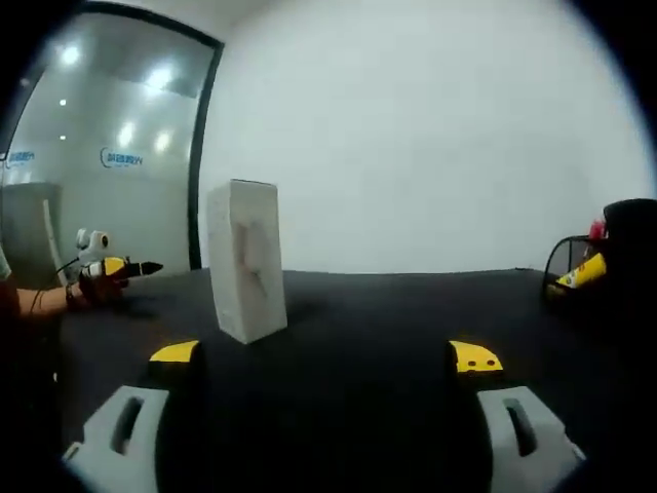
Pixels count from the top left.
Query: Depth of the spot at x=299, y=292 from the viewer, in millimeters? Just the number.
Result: 438
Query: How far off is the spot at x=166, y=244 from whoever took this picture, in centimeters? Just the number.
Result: 84.4
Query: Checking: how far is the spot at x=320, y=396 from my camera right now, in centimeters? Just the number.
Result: 12.4
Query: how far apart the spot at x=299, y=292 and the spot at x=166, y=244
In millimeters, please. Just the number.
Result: 835
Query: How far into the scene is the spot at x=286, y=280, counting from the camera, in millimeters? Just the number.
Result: 565
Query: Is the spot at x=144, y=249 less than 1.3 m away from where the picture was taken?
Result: yep
